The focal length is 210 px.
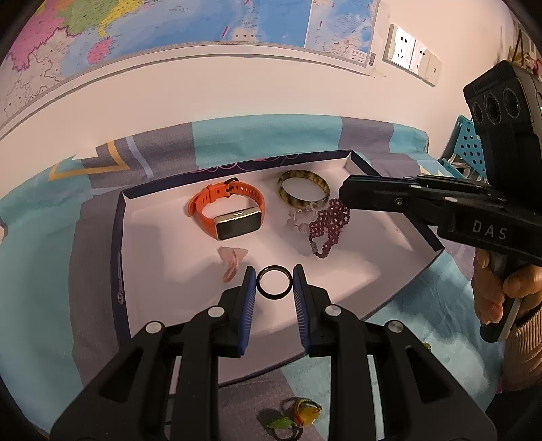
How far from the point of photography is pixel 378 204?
0.110m

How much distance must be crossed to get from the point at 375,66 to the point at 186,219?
1.327 ft

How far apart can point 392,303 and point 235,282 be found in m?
0.142

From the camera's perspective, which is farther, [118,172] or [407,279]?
[118,172]

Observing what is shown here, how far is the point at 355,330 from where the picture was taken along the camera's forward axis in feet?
0.210

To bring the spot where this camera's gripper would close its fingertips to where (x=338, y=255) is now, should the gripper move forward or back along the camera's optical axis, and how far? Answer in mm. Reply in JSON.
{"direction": "forward", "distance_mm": 56}

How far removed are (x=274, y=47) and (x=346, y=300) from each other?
31.0 centimetres

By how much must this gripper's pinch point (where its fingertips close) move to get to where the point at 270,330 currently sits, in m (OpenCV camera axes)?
(-0.001, 0.046, 0.005)

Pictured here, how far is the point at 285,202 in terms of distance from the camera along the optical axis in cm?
22.3

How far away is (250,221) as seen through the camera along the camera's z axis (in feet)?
0.590

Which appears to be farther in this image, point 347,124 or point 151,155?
point 347,124

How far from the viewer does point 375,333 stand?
2.65 inches

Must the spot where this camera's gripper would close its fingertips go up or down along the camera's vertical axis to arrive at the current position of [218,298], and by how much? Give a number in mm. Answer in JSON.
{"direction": "down", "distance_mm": 26}

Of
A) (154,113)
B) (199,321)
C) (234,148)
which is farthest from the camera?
(234,148)

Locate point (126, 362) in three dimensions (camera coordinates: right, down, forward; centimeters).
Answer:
(-4.9, 4.8, 4.4)

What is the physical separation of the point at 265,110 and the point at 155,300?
11.07 inches

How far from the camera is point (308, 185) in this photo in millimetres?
248

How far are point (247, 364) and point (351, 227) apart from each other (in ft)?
0.544

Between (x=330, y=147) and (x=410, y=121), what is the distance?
0.977ft

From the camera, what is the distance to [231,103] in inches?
10.06

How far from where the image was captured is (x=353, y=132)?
1.159ft

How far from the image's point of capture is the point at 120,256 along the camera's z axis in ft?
0.438

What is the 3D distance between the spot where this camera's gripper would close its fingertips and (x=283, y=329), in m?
0.047

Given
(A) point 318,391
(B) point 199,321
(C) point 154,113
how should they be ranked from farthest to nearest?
(C) point 154,113, (A) point 318,391, (B) point 199,321

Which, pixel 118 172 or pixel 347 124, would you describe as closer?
pixel 118 172

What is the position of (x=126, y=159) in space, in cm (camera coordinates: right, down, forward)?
(-19.6, -7.9, 22.0)

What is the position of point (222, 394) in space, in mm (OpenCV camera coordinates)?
(-34, 117, 100)
